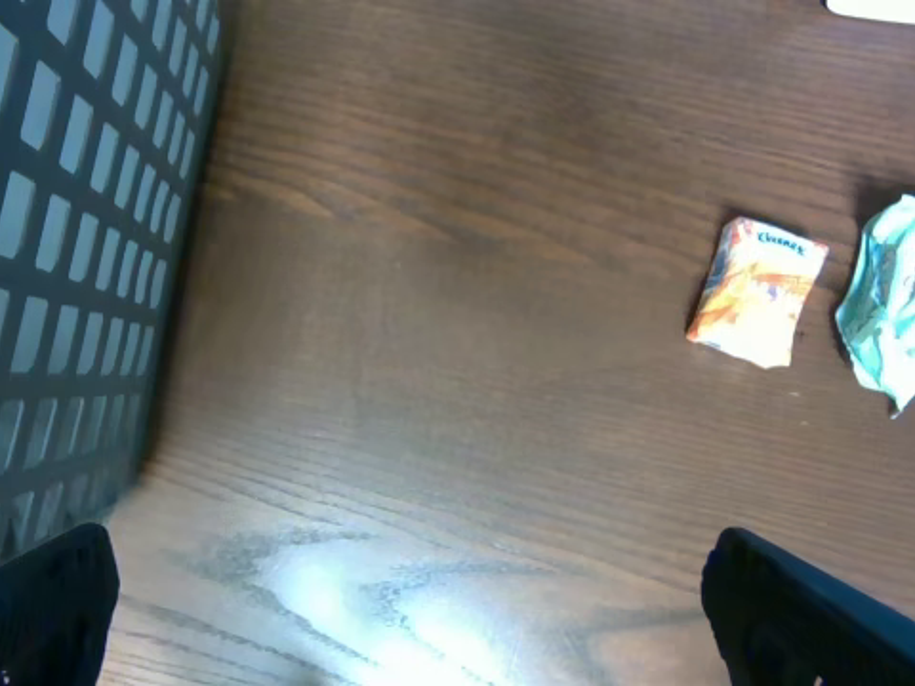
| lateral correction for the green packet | Right. |
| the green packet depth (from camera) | 331 millimetres. |
